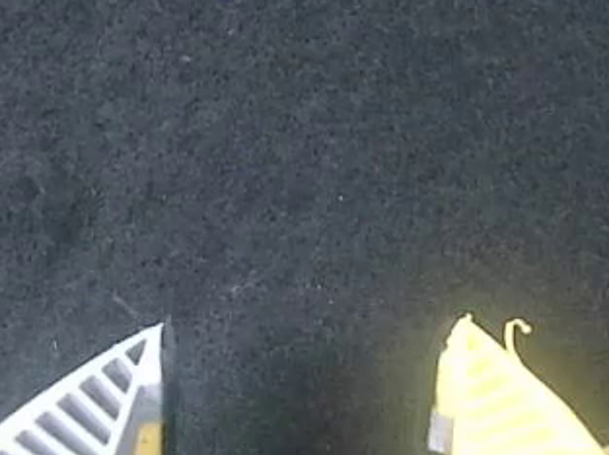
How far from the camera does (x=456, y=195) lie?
0.195 m

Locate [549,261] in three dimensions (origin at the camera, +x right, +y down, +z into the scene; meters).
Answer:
(0.053, 0.007, 0.195)

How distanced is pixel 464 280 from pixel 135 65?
84 mm

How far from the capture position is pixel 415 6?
207 millimetres

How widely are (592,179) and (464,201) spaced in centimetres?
3.1

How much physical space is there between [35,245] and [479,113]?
0.101 meters

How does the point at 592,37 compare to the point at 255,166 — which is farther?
the point at 592,37

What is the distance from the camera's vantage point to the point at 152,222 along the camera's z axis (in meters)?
0.181

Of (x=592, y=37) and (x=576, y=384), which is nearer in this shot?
(x=576, y=384)

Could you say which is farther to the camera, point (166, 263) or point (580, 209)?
point (580, 209)

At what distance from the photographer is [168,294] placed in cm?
17.7

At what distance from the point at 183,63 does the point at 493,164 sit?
72 millimetres

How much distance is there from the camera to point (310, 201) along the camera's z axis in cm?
18.8

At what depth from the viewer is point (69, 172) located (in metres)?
0.180

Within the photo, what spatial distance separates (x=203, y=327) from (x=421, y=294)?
46 mm

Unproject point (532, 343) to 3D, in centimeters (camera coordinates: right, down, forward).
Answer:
(4.8, 2.4, 18.9)

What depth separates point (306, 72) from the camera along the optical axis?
0.645ft

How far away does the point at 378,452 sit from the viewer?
17.7cm

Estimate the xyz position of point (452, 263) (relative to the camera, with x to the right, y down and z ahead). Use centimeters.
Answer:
(3.1, 0.8, 19.1)

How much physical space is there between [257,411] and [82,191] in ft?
0.187

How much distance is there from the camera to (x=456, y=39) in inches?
8.13
